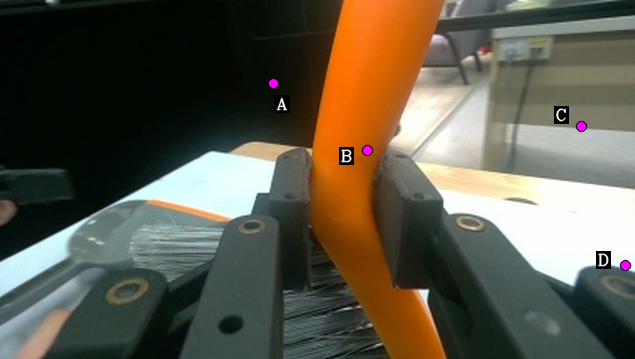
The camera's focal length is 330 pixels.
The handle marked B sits 0.09 m from the camera.
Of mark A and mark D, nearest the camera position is mark D.
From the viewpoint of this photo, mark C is 1.21 m away.
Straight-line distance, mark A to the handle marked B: 1.37 m.
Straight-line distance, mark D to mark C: 1.22 m.
